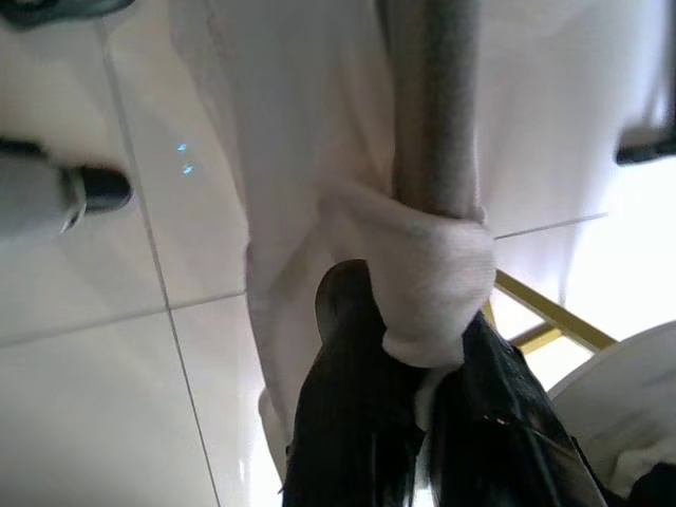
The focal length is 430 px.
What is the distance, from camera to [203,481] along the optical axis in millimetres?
823

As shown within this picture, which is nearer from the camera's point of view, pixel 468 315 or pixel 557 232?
pixel 468 315

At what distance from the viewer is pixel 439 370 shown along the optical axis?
60mm

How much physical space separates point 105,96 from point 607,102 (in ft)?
2.911

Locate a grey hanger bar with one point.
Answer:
(435,106)

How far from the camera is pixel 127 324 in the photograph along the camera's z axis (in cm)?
71.1

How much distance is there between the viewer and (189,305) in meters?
0.723

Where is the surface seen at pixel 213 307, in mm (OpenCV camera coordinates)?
(-212, 104, 736)

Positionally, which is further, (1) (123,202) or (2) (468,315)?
(1) (123,202)

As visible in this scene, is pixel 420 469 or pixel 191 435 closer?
pixel 420 469

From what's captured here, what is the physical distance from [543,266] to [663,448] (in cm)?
47.2

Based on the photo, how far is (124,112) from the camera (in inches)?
24.43

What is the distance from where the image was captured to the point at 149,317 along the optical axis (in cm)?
71.5

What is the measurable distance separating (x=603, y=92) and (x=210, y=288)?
82.4 centimetres

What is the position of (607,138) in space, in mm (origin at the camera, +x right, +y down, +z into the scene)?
(531, -213, 818)

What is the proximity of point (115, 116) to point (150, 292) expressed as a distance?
0.916 ft

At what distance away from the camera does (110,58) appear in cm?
59.5

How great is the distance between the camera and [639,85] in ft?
2.686
